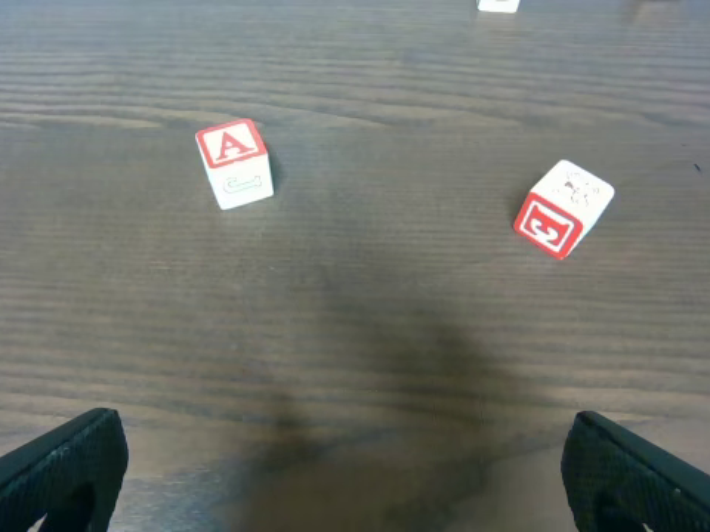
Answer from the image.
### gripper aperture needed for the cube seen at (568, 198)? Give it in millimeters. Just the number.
31

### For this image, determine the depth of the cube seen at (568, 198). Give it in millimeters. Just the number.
221

